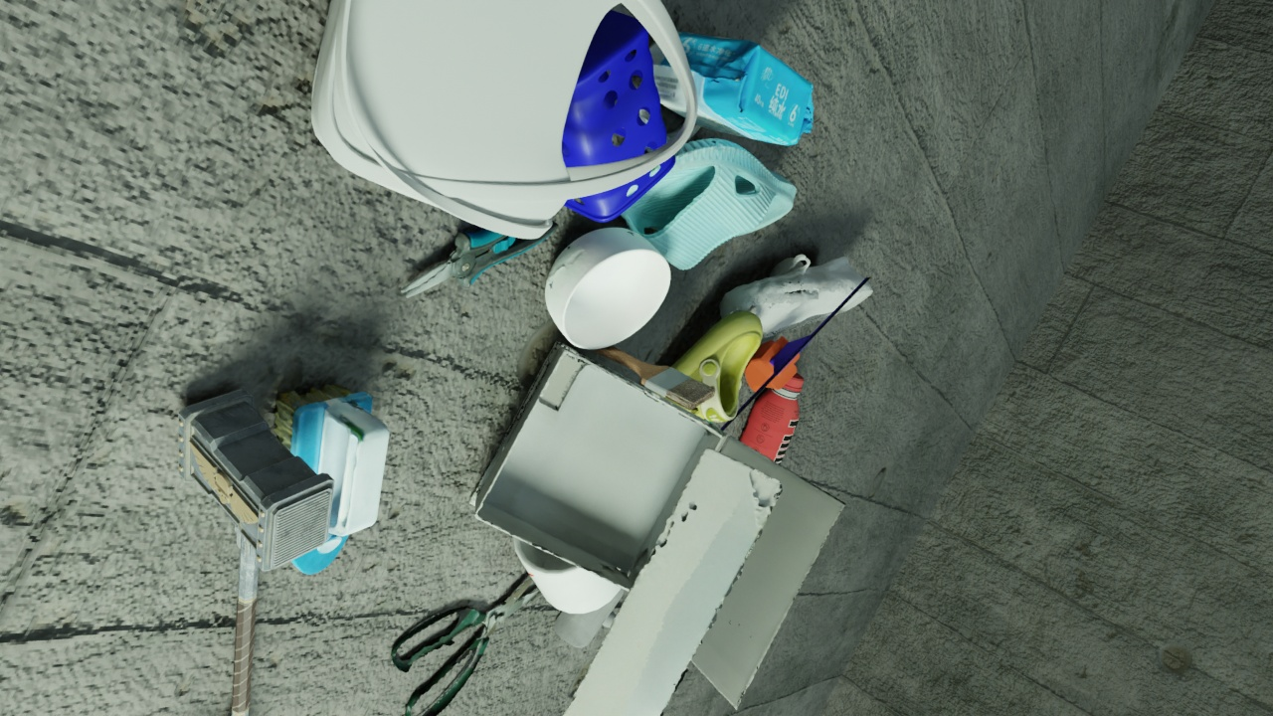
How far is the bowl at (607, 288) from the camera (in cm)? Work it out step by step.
Edges: (544, 286), (670, 286)
Real size parallel to the image plane ≈ 10.4 cm
Size in the image = 670 - 544 = 126 px
Focal length ≈ 910 px
Distance = focal length * real size / size in the image = 910 * 10.4 / 126 = 75.1 cm
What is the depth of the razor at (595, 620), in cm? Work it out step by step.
Edges: (556, 620), (624, 594)
Real size parallel to the image plane ≈ 8.6 cm
Size in the image = sqrt((624 - 556)^2 + (620 - 594)^2) = 73 px
Distance = focal length * real size / size in the image = 910 * 8.6 / 73 = 107.2 cm
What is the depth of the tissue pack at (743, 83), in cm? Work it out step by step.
Edges: (654, 66), (814, 107)
Real size parallel to the image plane ≈ 13.1 cm
Size in the image = sqrt((814 - 654)^2 + (107 - 66)^2) = 165 px
Distance = focal length * real size / size in the image = 910 * 13.1 / 165 = 72.2 cm
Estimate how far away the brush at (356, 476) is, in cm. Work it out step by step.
Edges: (313, 401), (320, 572)
Real size parallel to the image plane ≈ 11.4 cm
Size in the image = sqrt((320 - 313)^2 + (572 - 401)^2) = 171 px
Distance = focal length * real size / size in the image = 910 * 11.4 / 171 = 60.7 cm
